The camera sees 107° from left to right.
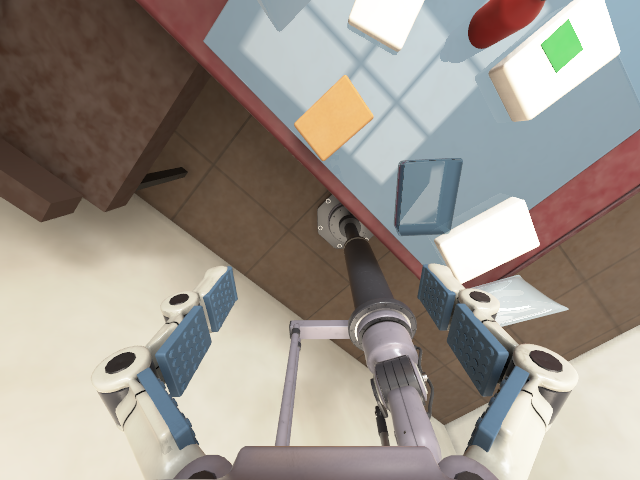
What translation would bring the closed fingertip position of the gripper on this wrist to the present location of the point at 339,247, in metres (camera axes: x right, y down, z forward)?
(0.114, 0.021, 1.294)

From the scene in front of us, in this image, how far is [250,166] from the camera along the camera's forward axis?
130.5 cm

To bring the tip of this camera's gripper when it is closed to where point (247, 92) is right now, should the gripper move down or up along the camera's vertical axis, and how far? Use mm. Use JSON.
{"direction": "up", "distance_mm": 354}

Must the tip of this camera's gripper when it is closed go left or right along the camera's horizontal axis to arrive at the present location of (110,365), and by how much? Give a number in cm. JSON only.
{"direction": "left", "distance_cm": 6.9}

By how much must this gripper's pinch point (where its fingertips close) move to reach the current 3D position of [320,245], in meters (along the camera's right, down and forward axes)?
(-0.001, 0.011, 1.350)

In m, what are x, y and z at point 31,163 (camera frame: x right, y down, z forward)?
(-0.870, -0.231, 0.715)

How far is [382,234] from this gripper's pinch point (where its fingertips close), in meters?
0.552

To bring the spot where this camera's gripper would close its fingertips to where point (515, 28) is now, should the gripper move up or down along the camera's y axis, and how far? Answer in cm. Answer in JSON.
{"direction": "up", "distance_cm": 38.0}

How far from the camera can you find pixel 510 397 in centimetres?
6.4

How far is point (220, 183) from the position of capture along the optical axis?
1.342 m

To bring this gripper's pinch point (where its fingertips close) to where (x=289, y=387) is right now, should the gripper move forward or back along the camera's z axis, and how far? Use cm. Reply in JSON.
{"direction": "forward", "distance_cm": 31.8}

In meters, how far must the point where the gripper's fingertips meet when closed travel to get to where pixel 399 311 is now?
0.487

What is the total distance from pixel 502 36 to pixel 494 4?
5.3 cm

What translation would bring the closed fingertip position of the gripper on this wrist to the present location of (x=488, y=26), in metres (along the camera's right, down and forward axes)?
(0.298, -0.407, 0.287)

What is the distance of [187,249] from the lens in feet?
4.481

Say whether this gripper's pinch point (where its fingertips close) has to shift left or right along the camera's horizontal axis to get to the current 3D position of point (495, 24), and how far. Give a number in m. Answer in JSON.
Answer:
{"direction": "right", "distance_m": 0.300}

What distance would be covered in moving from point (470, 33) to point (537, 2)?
0.125 meters

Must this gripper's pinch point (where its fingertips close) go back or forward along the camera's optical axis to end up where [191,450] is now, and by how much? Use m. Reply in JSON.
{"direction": "back", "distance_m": 0.078}

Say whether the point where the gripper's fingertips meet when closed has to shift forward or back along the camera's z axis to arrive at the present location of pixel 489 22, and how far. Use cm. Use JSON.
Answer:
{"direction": "forward", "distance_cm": 28.1}

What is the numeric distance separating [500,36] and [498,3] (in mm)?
53
